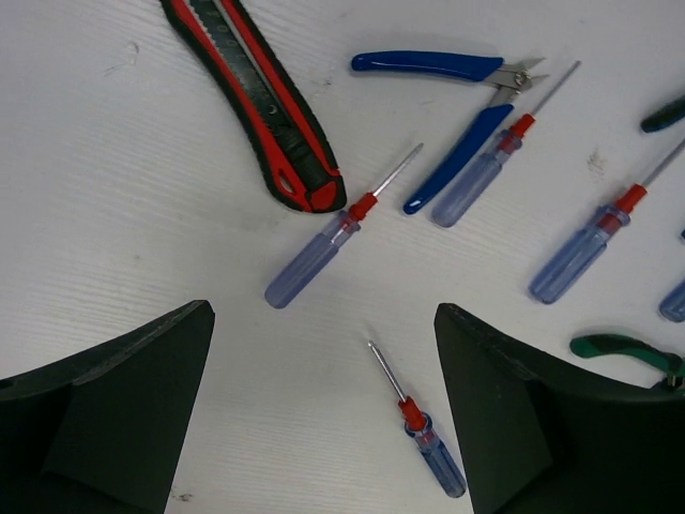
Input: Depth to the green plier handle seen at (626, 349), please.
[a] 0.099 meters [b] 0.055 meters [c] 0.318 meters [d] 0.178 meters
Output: [c] 0.318 meters
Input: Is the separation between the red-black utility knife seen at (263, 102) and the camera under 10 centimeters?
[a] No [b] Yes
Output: [a] No
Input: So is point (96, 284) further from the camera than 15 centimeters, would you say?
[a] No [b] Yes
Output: [b] Yes
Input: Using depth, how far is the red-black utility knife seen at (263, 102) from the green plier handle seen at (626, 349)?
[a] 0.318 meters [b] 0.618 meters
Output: [a] 0.318 meters
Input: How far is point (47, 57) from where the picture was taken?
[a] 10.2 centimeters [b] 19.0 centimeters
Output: [b] 19.0 centimeters
